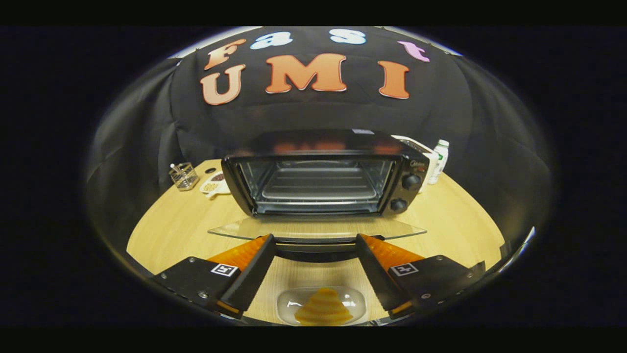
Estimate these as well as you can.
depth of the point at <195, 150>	80.2 centimeters.
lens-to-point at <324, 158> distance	25.1 centimeters.
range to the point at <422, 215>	36.1 centimeters.
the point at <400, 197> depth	29.6 centimeters.
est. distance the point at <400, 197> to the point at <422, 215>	15.2 centimeters.
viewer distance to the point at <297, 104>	63.3 centimeters.
